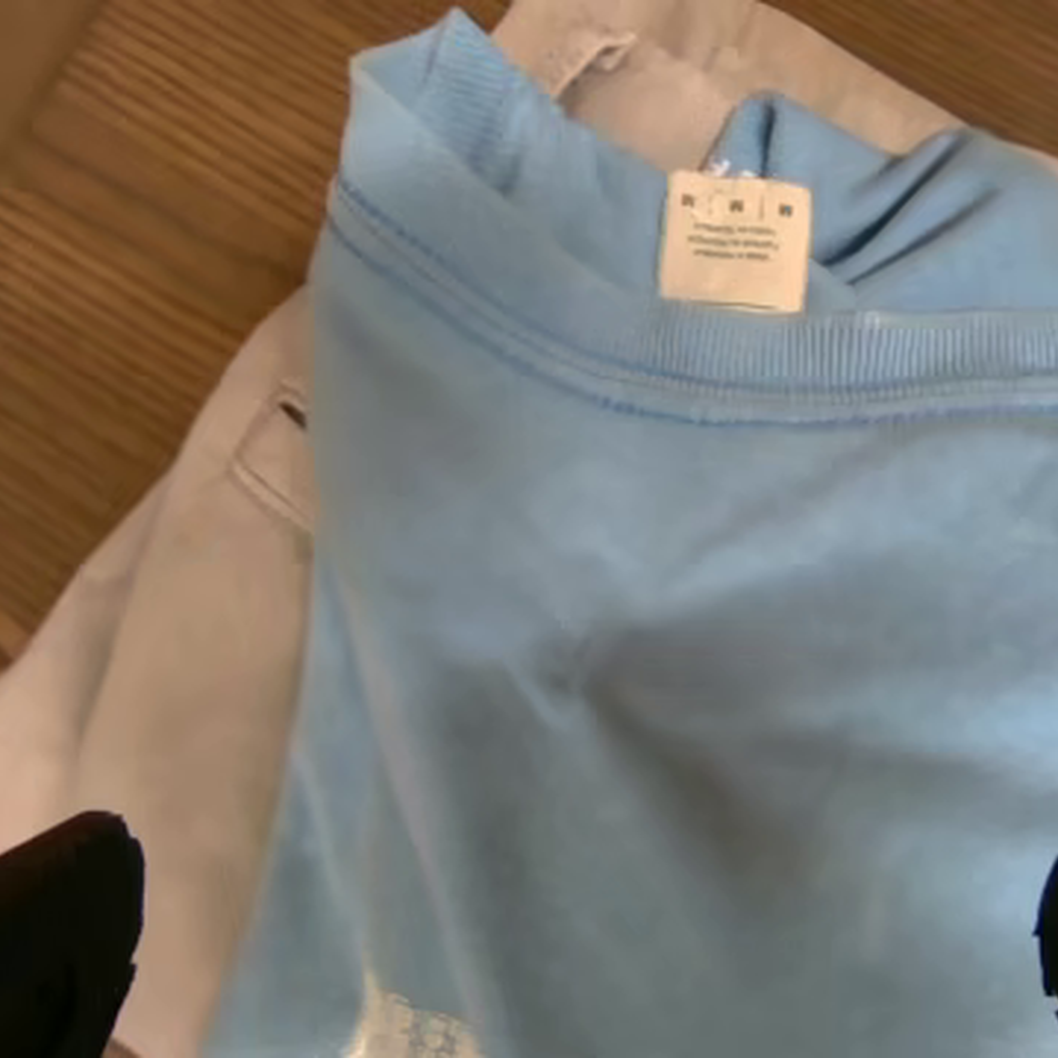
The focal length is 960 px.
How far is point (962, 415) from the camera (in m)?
0.162
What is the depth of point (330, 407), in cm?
16.9
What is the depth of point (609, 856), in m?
0.151
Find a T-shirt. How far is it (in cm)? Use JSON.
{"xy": [868, 589], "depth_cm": 15.8}
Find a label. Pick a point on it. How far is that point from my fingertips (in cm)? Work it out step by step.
Where the fingertips would meet: pixel (590, 870), depth ≈ 9.5 cm
Label: pixel (736, 218), depth ≈ 17.4 cm
Forward = object depth - fingertip depth = 17.4 - 9.5 = 7.9 cm
Right of the fingertips ≈ 2.6 cm
Down from the fingertips ≈ -9.1 cm
Total distance = √(forward² + right² + down²) = √(7.9² + 2.6² + (-9.1)²) = 12.3 cm
